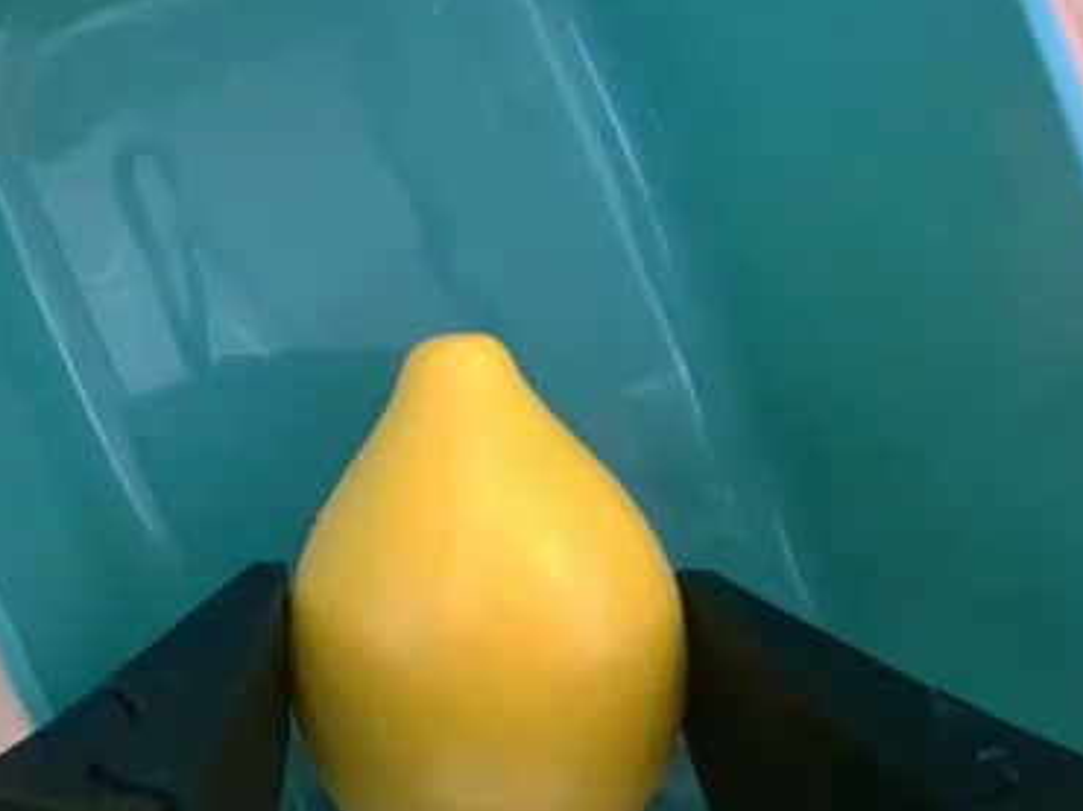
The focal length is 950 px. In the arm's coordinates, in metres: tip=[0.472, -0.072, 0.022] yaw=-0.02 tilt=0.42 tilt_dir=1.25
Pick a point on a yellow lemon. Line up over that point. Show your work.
Yellow lemon: at (487, 625)
Spot straight below the gripper: (505, 622)
Offset right in the picture ~ -0.006 m
Offset up in the picture ~ 0.002 m
Picture right, in the arm's axes = (cos(yaw), sin(yaw)) = (cos(-0.02), sin(-0.02)) = (1.000, -0.020)
Picture up, in the arm's axes = (-sin(yaw), cos(yaw)) = (0.020, 1.000)
Move = offset right * picture right + offset up * picture up = -0.006 * (1.000, -0.020) + 0.002 * (0.020, 1.000) = (-0.006, 0.002) m
New position = tip + move = (0.472, -0.072) + (-0.006, 0.002) = (0.466, -0.070) m
Distance to move = sqrt((-0.006)**2 + 0.002**2) = 0.006 m
Lined up before the move (within 0.02 m)? 0.006 < 0.02, so yes
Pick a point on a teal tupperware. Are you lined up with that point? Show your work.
Teal tupperware: at (850, 303)
Spot straight below the gripper: (505, 622)
Offset right in the picture ~ 0.039 m
Offset up in the picture ~ 0.037 m
Picture right, in the arm's axes = (cos(yaw), sin(yaw)) = (cos(-0.02), sin(-0.02)) = (1.000, -0.020)
Picture up, in the arm's axes = (-sin(yaw), cos(yaw)) = (0.020, 1.000)
Move = offset right * picture right + offset up * picture up = 0.039 * (1.000, -0.020) + 0.037 * (0.020, 1.000) = (0.040, 0.036) m
New position = tip + move = (0.472, -0.072) + (0.040, 0.036) = (0.512, -0.036) m
Distance to move = sqrt(0.040**2 + 0.036**2) = 0.054 m
Lined up (within 0.02 m)? 0.054 >= 0.02, so no
